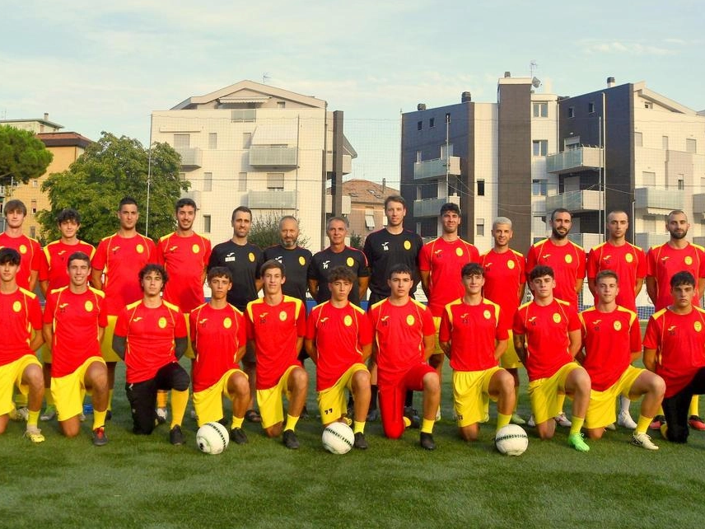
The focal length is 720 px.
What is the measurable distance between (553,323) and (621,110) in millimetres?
31314

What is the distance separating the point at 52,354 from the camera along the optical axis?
18.7 feet

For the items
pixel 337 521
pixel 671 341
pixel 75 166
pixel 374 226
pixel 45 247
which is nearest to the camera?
pixel 337 521

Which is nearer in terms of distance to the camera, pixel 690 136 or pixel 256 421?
pixel 256 421

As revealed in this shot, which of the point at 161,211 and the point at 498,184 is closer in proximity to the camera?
the point at 161,211

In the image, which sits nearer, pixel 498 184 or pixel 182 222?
pixel 182 222

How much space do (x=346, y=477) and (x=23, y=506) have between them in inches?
70.8

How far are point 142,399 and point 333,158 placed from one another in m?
28.8

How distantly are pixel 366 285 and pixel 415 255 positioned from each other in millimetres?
585

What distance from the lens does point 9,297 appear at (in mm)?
5664

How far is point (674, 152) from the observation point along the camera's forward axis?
3419cm

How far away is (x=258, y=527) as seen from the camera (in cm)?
351

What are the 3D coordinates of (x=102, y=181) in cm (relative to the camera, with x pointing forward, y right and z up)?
(3136, -1086, 360)

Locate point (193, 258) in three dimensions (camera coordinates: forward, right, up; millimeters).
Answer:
(6388, -1405, 55)

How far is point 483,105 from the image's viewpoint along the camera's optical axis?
3591cm

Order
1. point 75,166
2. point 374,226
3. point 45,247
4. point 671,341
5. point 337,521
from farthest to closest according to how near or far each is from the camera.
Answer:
point 374,226, point 75,166, point 45,247, point 671,341, point 337,521

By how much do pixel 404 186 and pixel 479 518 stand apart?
2764 cm

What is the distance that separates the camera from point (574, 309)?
5.84m

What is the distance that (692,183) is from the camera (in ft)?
113

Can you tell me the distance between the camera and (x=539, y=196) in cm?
3609

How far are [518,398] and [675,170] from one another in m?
30.7

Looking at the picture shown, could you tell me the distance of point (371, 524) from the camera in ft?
11.7

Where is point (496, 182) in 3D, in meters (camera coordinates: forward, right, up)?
(35.25, 7.08, 4.03)
